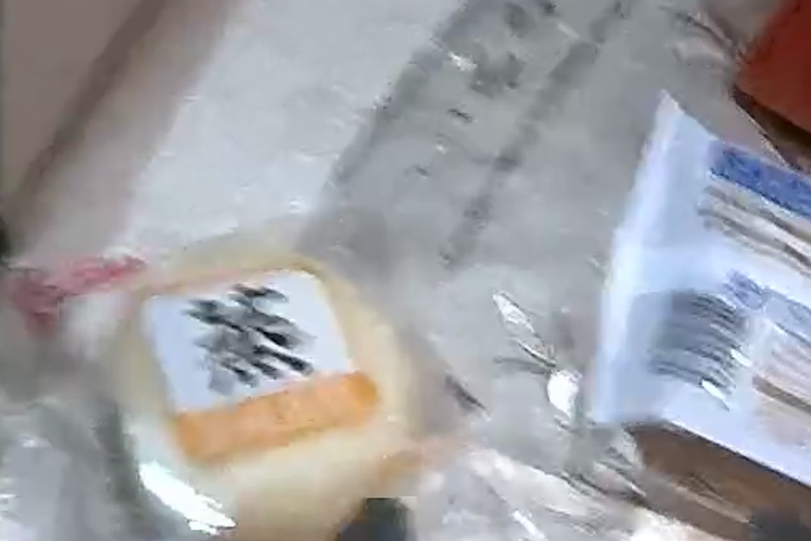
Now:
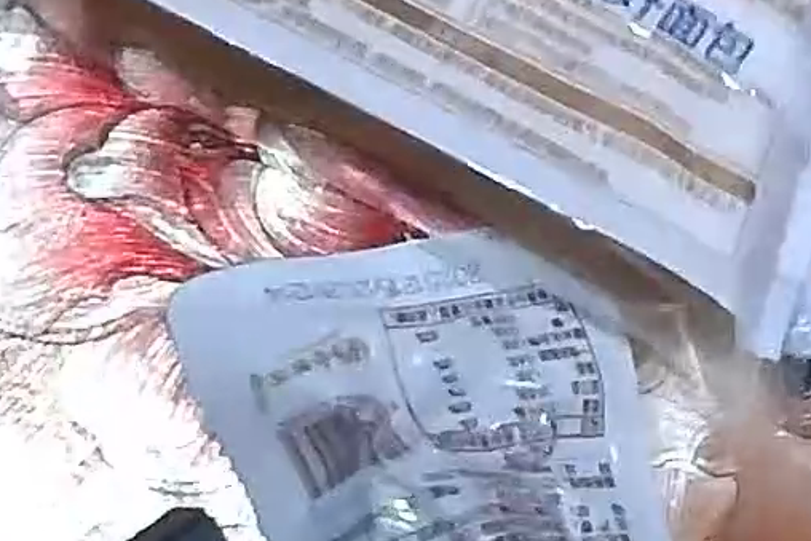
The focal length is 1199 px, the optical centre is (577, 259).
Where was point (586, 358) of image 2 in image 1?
out of view
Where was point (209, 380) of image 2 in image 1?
out of view
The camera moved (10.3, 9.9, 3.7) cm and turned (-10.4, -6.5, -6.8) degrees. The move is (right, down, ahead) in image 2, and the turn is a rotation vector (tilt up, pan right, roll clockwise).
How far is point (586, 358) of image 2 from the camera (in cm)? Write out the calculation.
Same point in image 1: out of view, so can't triangulate
Estimated depth ≈ 18.9 cm
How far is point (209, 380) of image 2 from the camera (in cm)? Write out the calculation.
Same point in image 1: out of view, so can't triangulate
Estimated depth ≈ 17.7 cm
